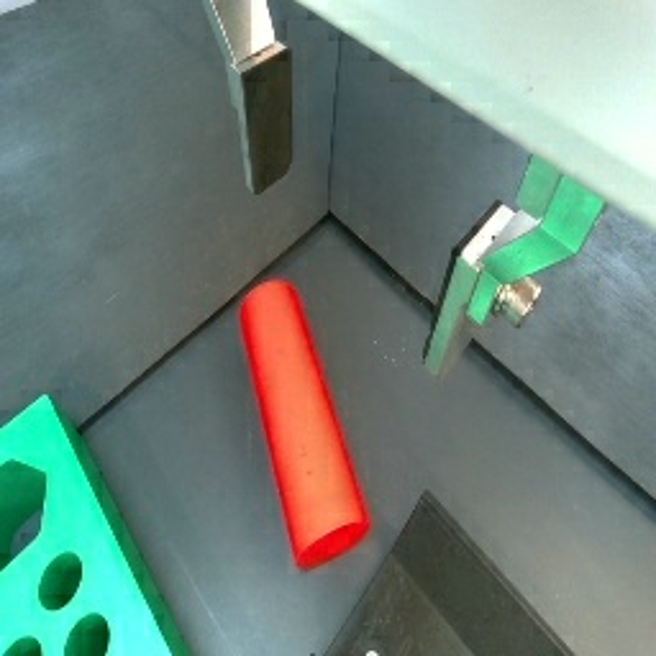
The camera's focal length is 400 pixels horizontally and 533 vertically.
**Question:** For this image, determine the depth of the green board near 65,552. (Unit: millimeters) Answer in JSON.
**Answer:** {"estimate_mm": 220}

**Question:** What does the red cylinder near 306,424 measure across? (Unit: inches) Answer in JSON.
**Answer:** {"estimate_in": 1.9}

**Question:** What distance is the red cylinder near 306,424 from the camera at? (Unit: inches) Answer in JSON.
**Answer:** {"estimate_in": 10.2}

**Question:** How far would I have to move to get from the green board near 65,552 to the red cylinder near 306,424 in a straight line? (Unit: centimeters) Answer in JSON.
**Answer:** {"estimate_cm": 14.6}

